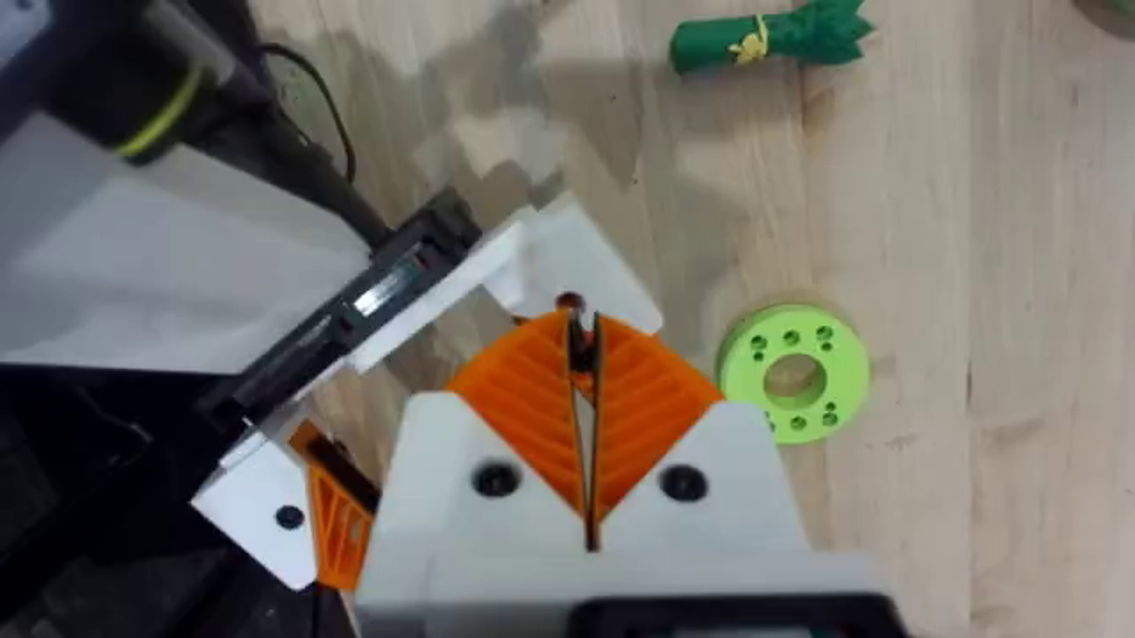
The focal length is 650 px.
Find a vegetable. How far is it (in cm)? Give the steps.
Pixel: (770, 36)
Endpoints: (671, 41), (873, 29)
Size in pixels = sqrt((873 - 671)^2 + (41 - 29)^2) = 202 px
True size ≈ 10.1 cm
Distance = focal length * true size / size in pixels = 650 * 10.1 / 202 = 32.5 cm
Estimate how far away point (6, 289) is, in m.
0.119
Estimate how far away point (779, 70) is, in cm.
35.3
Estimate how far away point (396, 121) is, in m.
0.367
